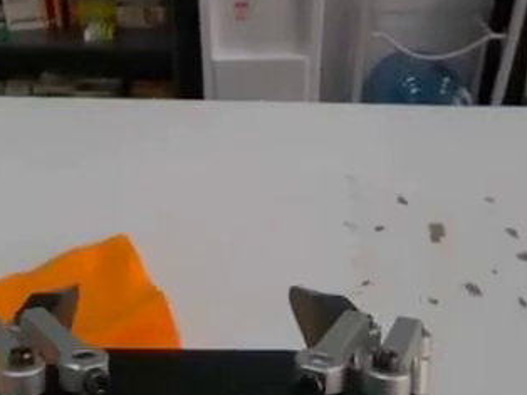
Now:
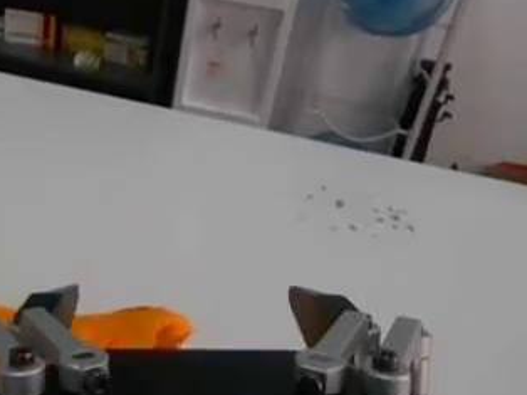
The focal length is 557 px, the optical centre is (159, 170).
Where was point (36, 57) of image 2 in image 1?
[44, 42]
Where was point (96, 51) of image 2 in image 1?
[108, 19]
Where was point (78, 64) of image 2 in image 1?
[89, 40]
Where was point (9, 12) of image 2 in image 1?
out of view
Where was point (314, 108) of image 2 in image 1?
[375, 30]
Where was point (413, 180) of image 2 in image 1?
out of view
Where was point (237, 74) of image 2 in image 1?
[273, 11]
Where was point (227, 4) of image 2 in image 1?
out of view
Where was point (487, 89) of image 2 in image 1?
out of view
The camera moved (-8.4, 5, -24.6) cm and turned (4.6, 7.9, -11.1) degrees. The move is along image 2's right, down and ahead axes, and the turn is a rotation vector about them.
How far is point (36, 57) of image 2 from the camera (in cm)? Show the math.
Match in image 1: (44, 42)
Lens distortion: small
With the camera's turn undone = (44, 42) rotated by (-4.6, -7.9, 11.1) degrees = (-12, 57)
Disparity in x = -12 - 36 = -48 px
Pixels from centre = -12 - 159 = -171 px
Depth = (focal length · move right - pixels from centre · move ahead) / disparity = (557 · (-8.4) - (-171) · (-24.6)) / (-48) = (-4678.8 - 4206.6) / (-48) = -8885.4 / (-48) = 185.1 cm
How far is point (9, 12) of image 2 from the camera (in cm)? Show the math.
Match in image 1: out of view, so can't triangulate
Depth ≈ 191.5 cm
